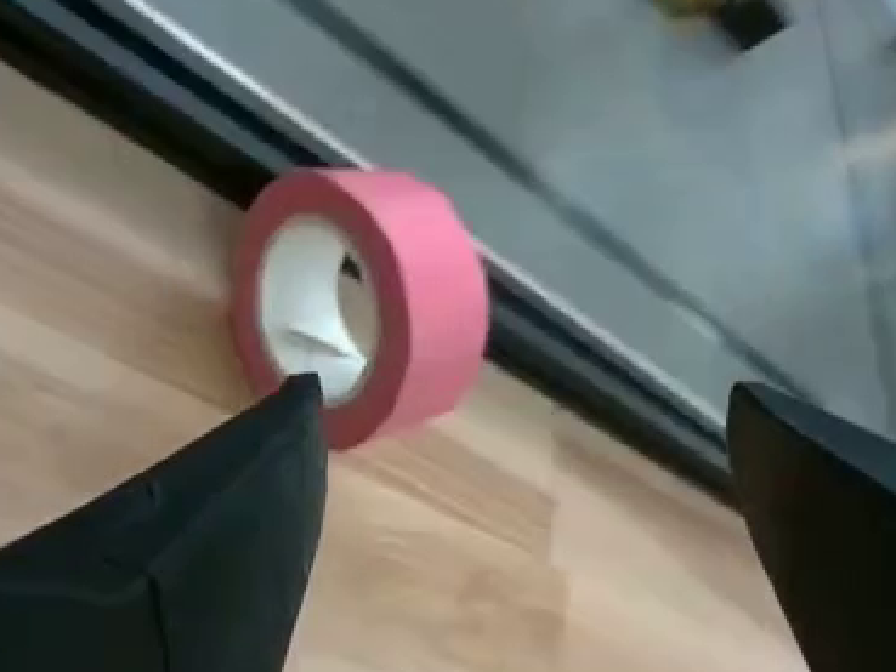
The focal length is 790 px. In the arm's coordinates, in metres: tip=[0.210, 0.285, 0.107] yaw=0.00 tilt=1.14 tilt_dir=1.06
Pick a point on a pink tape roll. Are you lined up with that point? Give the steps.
Pink tape roll: pixel (285, 321)
Going straight down, the gripper lands at: (108, 559)
Gap right in the image: about 0.024 m
Gap up in the image: about 0.065 m
Image right, in the arm's axes = (cos(yaw), sin(yaw)) = (cos(0.00), sin(0.00)) = (1.000, 0.000)
Image up, in the arm's axes = (-sin(yaw), cos(yaw)) = (0.000, 1.000)
Move = gap right * image right + gap up * image up = 0.024 * (1.000, 0.000) + 0.065 * (0.000, 1.000) = (0.024, 0.065) m
Target = tip + move = (0.210, 0.285) + (0.024, 0.065) = (0.234, 0.350) m
Distance to move = sqrt(0.024^2 + 0.065^2) = 0.069 m
Lined up (within 0.02 m)? 0.069 >= 0.02, so no
